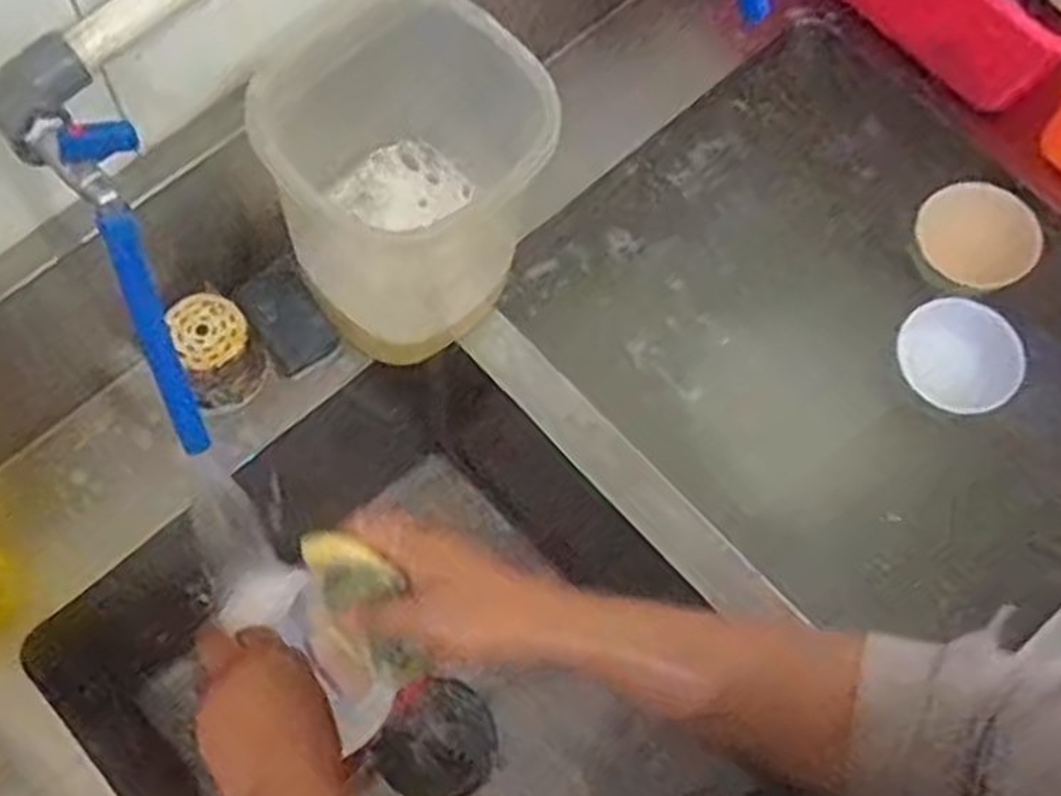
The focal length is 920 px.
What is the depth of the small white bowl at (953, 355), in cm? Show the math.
Endpoints: (895, 355), (1027, 355)
Physical size ≈ 10.1 cm
Apparent size = 1027 − 895 = 132 px
Distance = focal length × physical size ÷ apparent size = 920 × 10.1 ÷ 132 = 70.4 cm
